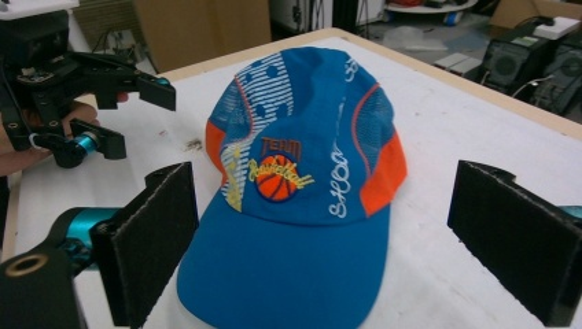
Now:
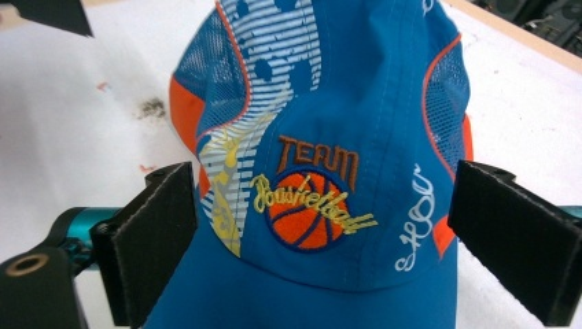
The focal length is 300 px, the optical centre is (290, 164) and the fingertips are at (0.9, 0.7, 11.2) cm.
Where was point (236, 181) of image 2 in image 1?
[239, 165]
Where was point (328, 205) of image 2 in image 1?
[287, 171]
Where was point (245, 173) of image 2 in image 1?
[244, 159]
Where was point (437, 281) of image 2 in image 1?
[365, 231]
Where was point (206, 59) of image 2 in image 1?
[228, 108]
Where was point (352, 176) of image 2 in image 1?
[298, 154]
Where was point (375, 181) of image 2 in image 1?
[310, 156]
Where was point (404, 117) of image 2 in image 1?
[324, 122]
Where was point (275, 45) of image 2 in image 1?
[267, 96]
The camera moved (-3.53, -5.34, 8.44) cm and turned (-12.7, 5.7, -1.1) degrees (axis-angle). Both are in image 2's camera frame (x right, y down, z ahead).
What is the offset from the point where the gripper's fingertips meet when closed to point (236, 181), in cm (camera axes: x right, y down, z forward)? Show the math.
In image 1: (239, 165)
Lens distortion: small
Without the rotation = (239, 165) rotated by (12.7, -5.7, 1.1) degrees = (206, 95)
Shift in y = 95 - 181 = -86 px
Pixels from centre = 95 - 164 = -69 px
Depth = (focal length * move down - pixels from centre * move ahead) / shift = (300 * (-5.34) - (-69) * 8.44) / (-86) = (-1602 - (-582.36)) / (-86) = -1019.64 / (-86) = 11.9 cm
Right of the camera = (x - centre x) * depth / focal length = (236 - 290) * 11.9 / 300 = -2.1 cm
Down from the camera = (y - centre y) * depth / focal length = (181 - 164) * 11.9 / 300 = 0.7 cm
From the fingertips = (right, down, depth) - fingertips = (-2.1, 0.7, 11.9) - (0.9, 0.7, 11.2) = (-3.0, 0.0, 0.7) cm
Between the fingers? maybe
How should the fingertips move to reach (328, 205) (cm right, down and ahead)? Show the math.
In image 1: (287, 171)
Lens distortion: small
Without the rotation = (287, 171) rotated by (12.7, -5.7, 1.1) degrees = (257, 103)
Shift in y = 103 - 205 = -102 px
Pixels from centre = 103 - 164 = -61 px
Depth = (focal length * move down - pixels from centre * move ahead) / shift = (300 * (-5.34) - (-61) * 8.44) / (-102) = (-1602 - (-514.84)) / (-102) = -1087.16 / (-102) = 10.7 cm
Right of the camera = (x - centre x) * depth / focal length = (328 - 290) * 10.7 / 300 = 1.4 cm
Down from the camera = (y - centre y) * depth / focal length = (205 - 164) * 10.7 / 300 = 1.5 cm
From the fingertips = (right, down, depth) - fingertips = (1.4, 1.5, 10.7) - (0.9, 0.7, 11.2) = (0.5, 0.8, -0.5) cm
Between the fingers? yes
